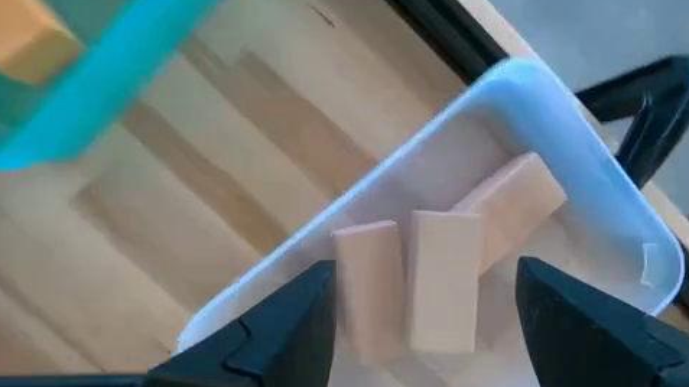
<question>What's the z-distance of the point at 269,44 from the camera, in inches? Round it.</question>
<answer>10 in</answer>
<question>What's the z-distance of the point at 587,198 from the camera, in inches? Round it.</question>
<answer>9 in</answer>
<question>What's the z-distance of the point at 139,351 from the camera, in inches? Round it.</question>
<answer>9 in</answer>
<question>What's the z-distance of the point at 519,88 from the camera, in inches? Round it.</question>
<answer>8 in</answer>
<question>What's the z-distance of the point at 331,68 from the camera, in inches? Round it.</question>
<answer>10 in</answer>
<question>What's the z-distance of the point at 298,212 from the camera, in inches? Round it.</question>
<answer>10 in</answer>
